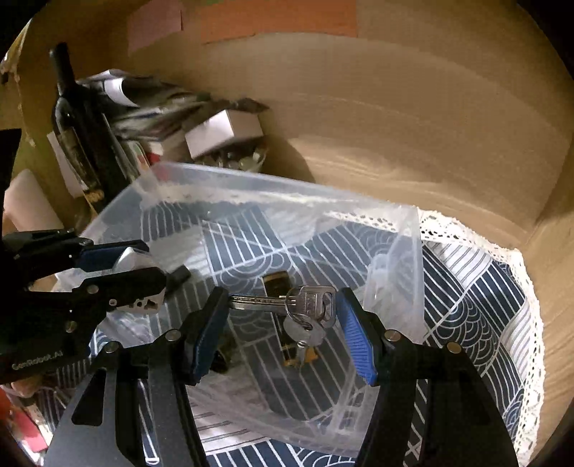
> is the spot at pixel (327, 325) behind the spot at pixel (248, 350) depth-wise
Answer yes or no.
no
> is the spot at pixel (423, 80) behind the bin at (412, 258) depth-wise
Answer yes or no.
yes
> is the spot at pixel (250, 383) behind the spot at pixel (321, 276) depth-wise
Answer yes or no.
no
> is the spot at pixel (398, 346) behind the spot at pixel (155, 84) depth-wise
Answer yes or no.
no
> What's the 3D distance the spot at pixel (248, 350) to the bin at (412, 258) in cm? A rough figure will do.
about 13cm
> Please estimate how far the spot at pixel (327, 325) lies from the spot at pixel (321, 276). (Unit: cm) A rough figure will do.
about 9cm
